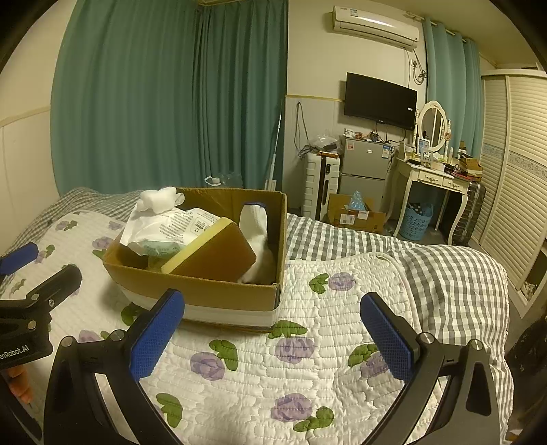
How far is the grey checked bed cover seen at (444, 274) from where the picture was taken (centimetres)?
approx. 22.3 cm

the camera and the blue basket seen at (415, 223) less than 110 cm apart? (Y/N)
N

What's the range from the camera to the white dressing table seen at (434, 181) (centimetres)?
approx. 137.5 cm

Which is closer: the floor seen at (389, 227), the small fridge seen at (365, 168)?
the small fridge

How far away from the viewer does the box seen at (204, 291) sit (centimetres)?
approx. 19.5 cm

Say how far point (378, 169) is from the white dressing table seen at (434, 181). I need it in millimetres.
approx. 542 mm

